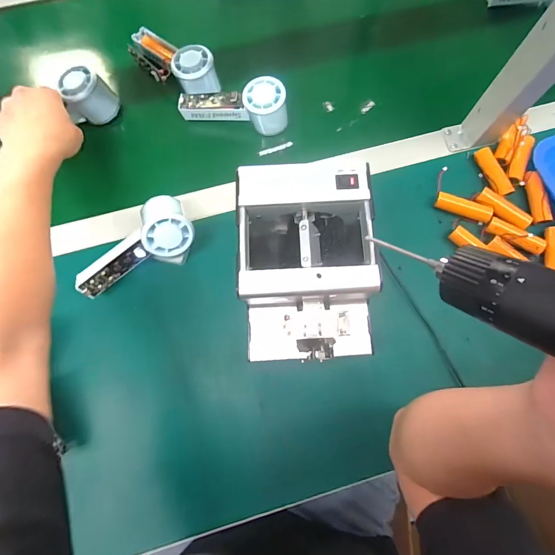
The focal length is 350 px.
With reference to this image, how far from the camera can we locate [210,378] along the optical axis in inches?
18.37

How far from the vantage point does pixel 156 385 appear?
0.462 m

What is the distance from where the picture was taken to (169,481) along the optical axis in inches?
17.58

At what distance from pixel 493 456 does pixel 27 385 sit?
1.033 ft

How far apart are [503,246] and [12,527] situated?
1.613 ft

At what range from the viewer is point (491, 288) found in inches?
5.95

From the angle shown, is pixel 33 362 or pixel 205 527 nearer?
pixel 33 362

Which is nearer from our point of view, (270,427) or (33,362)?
(33,362)

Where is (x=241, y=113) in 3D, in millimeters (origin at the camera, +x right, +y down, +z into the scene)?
(-50, -233, 473)

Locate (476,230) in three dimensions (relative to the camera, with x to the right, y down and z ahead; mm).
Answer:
(267, -65, 448)

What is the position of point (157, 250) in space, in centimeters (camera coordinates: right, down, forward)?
(-14.0, -3.5, 42.0)

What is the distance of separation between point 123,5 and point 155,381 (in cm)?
98.8

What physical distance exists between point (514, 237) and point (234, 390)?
402 mm

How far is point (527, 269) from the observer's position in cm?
15.0

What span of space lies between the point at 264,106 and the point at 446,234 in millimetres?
293

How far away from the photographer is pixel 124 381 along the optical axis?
454 mm

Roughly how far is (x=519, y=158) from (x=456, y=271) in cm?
40.1

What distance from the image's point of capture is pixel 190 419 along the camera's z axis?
1.516 ft

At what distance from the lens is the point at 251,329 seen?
0.360 metres

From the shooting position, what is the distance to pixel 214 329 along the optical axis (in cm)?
46.9

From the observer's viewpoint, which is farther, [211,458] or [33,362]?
[211,458]
